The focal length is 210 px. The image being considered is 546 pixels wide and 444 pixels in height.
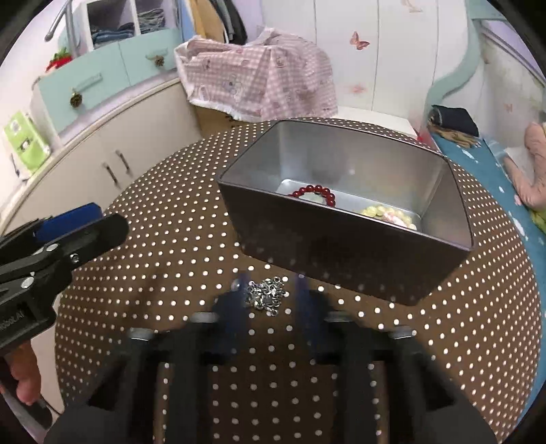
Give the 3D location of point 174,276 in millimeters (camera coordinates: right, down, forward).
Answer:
(-76, 39, 156)

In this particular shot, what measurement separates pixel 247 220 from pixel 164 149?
2.907 feet

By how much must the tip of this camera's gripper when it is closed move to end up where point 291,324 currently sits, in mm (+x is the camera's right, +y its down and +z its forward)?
(13, 25, -5)

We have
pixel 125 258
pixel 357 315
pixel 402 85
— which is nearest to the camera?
pixel 357 315

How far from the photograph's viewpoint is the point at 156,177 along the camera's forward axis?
259 mm

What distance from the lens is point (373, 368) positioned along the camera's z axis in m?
0.096

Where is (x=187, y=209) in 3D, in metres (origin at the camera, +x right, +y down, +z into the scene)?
(-0.084, -0.019, 0.206)

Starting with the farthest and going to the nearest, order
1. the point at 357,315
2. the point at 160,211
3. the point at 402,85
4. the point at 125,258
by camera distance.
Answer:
the point at 402,85 → the point at 160,211 → the point at 125,258 → the point at 357,315

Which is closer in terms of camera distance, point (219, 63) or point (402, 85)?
point (219, 63)

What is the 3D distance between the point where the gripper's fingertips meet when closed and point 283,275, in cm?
2.2

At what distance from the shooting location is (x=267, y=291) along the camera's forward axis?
139mm

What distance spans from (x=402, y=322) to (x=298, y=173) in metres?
0.159

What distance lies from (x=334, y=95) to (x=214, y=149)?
45.20 inches

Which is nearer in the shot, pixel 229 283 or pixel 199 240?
pixel 229 283

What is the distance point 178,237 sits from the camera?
0.599 ft

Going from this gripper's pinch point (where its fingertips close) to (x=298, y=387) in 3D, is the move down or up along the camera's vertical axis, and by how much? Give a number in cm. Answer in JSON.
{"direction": "down", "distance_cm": 5.7}

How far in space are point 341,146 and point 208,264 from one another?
5.65 inches

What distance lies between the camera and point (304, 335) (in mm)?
119

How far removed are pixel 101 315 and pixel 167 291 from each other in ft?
0.256

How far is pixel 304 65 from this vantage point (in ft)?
2.583

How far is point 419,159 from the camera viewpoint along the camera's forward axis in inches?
5.03

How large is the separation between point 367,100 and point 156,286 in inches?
61.51

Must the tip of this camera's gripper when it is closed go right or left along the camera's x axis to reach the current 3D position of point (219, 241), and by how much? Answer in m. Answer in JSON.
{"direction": "left", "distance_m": 0.043}

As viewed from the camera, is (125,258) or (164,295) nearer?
(164,295)

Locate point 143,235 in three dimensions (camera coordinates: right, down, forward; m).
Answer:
(-0.129, 0.008, 0.190)

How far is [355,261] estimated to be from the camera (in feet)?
0.353

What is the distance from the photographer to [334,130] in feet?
0.491
